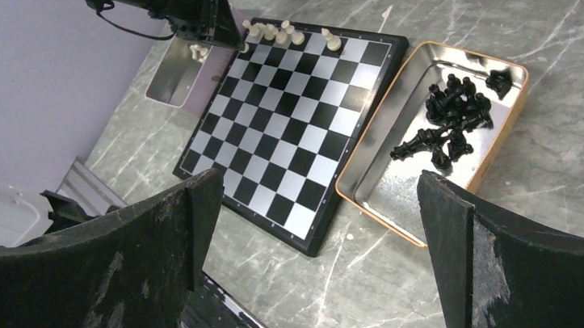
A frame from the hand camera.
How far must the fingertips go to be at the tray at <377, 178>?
25.7 centimeters

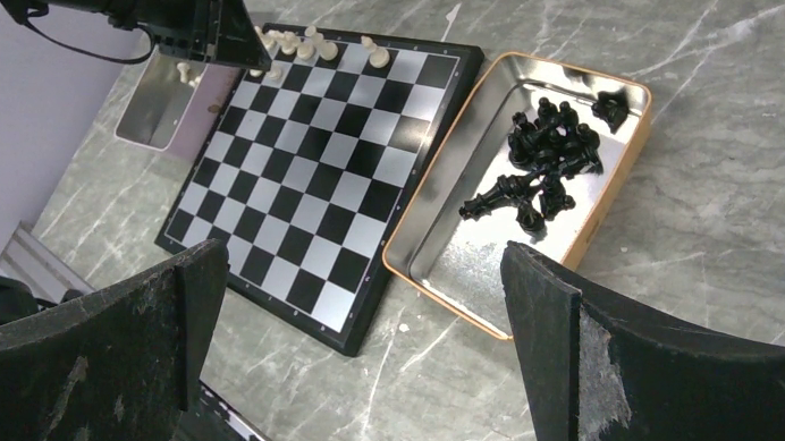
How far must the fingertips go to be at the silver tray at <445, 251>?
25.5 centimeters

